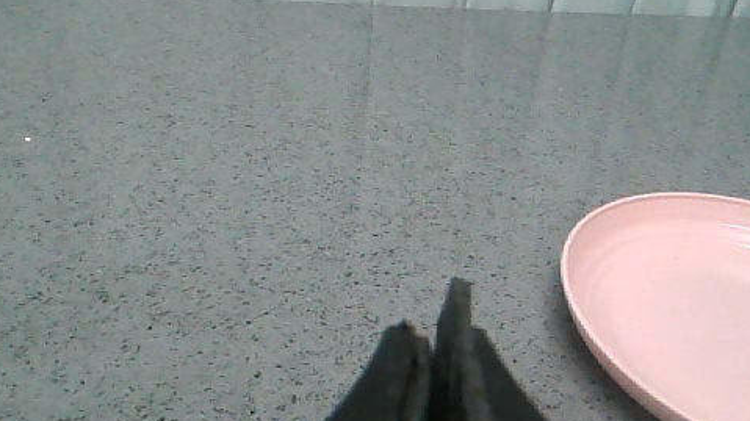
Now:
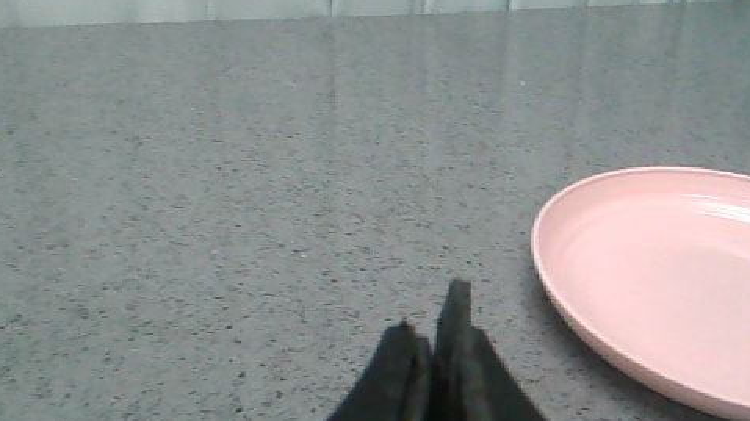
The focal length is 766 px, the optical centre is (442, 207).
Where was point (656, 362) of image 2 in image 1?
[677, 399]
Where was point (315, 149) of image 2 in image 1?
[346, 143]
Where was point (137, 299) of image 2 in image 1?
[158, 286]
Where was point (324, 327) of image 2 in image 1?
[343, 331]
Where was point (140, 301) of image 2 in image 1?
[161, 288]
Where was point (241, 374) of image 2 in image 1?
[258, 374]
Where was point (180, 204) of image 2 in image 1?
[208, 189]
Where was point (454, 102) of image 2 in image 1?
[489, 104]
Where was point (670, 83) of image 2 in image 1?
[710, 102]
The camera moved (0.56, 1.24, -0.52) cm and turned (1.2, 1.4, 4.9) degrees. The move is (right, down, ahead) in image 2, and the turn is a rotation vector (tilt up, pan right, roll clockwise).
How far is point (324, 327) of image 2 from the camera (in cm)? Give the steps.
In image 1: (343, 331)
Lens distortion: small
With the camera's turn undone = (343, 331) rotated by (-1.2, -1.4, -4.9) degrees = (335, 357)
Shift in y = 357 − 327 = 30 px
Pixels from centre = 357 − 207 = 150 px
Depth = (focal length × move down − pixels from centre × move ahead) ÷ shift = (766 × 1.24 − 150 × (-0.52)) ÷ 30 = (949.84 − (-78)) ÷ 30 = 1027.84 ÷ 30 = 34.3 cm
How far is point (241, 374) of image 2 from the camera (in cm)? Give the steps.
In image 1: (258, 374)
Lens distortion: small
With the camera's turn undone = (258, 374) rotated by (-1.2, -1.4, -4.9) degrees = (253, 408)
Shift in y = 408 − 374 = 34 px
Pixels from centre = 408 − 207 = 201 px
Depth = (focal length × move down − pixels from centre × move ahead) ÷ shift = (766 × 1.24 − 201 × (-0.52)) ÷ 34 = (949.84 − (-104.52)) ÷ 34 = 1054.36 ÷ 34 = 31.0 cm
